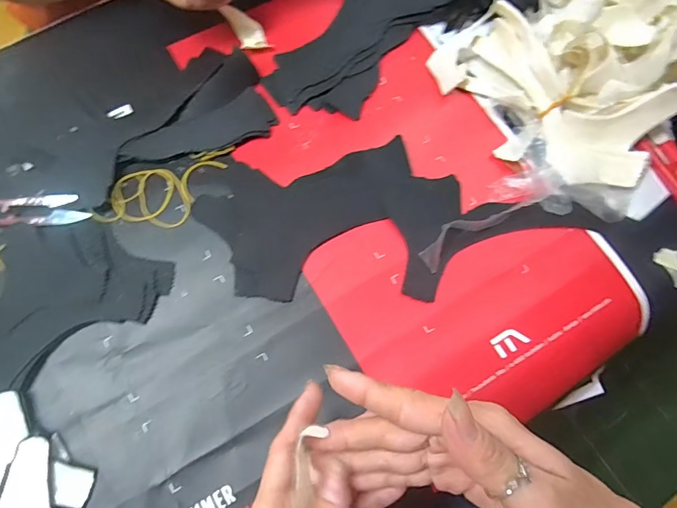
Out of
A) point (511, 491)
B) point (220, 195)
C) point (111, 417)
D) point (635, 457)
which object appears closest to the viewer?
point (511, 491)

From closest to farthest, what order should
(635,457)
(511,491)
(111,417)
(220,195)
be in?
(511,491), (111,417), (220,195), (635,457)

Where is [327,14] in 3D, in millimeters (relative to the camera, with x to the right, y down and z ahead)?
(-11, -233, 425)

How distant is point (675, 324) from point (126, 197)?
50.42 inches

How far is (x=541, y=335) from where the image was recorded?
0.34 m

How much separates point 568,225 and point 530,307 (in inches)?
3.19

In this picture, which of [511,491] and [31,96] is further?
[31,96]

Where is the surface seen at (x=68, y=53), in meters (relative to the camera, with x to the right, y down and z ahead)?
(-0.249, -0.184, 0.391)

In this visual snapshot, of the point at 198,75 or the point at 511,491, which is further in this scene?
the point at 198,75

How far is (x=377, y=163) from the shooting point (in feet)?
1.24

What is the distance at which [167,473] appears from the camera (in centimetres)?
29.8

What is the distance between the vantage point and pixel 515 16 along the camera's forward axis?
0.38 m

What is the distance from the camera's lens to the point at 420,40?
42.7 centimetres

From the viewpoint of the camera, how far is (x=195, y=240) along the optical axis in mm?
349

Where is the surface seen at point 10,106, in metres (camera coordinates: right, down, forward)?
(-0.286, -0.128, 0.366)

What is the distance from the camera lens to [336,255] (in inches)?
14.01

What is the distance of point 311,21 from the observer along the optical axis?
1.384ft

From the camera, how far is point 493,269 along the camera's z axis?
0.36 m

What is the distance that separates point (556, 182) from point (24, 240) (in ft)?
1.45

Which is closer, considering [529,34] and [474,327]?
[474,327]

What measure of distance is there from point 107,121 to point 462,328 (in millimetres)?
346

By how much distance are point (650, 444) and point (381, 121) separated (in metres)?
1.18

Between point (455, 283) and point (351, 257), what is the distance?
86 mm
